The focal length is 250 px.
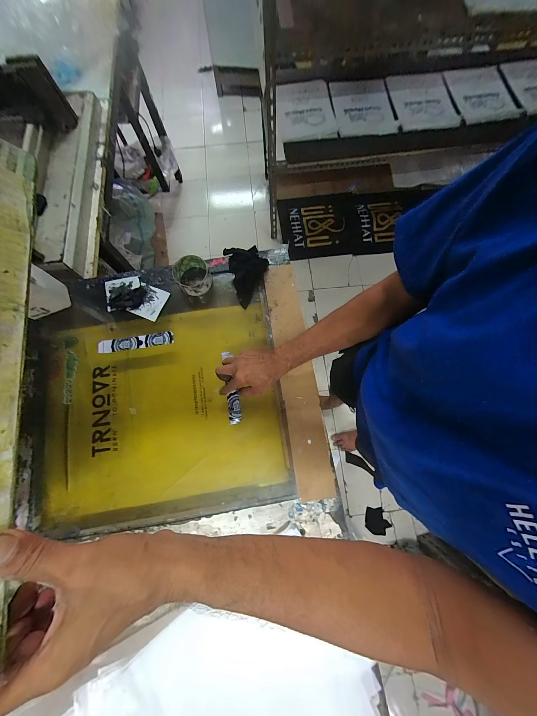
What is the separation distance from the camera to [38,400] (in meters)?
0.554

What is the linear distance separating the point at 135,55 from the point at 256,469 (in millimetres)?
1551

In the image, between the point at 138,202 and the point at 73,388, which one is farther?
the point at 138,202

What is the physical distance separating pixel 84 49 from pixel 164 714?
1.651 meters

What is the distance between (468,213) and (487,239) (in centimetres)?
5.1

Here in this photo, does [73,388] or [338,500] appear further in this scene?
[73,388]

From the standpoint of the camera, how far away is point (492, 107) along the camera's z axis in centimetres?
111.8

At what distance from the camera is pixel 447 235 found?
0.884ft

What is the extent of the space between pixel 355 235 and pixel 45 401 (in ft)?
5.332

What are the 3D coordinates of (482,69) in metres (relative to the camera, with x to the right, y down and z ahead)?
(0.972, -1.314, 1.141)

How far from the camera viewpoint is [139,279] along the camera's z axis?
60.7 cm

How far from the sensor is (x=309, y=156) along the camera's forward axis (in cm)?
118.4

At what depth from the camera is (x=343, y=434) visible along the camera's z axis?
125.2cm

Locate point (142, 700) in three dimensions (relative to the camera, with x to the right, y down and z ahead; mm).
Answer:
(-197, 534, 391)

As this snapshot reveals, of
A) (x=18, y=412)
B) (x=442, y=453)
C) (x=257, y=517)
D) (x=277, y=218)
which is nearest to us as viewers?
(x=18, y=412)

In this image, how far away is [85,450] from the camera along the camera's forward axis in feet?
1.846

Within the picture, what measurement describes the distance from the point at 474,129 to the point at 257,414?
5.175ft

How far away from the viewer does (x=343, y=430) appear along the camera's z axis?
1311 millimetres

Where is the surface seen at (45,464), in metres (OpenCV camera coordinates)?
(-0.475, 0.226, 0.535)

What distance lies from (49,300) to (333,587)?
27.87 inches

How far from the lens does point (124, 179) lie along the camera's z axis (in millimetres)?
1225

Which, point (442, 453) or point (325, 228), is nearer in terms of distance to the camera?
point (442, 453)

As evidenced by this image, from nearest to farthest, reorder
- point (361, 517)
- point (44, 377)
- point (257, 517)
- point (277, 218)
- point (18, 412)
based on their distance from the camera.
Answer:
1. point (18, 412)
2. point (257, 517)
3. point (44, 377)
4. point (361, 517)
5. point (277, 218)
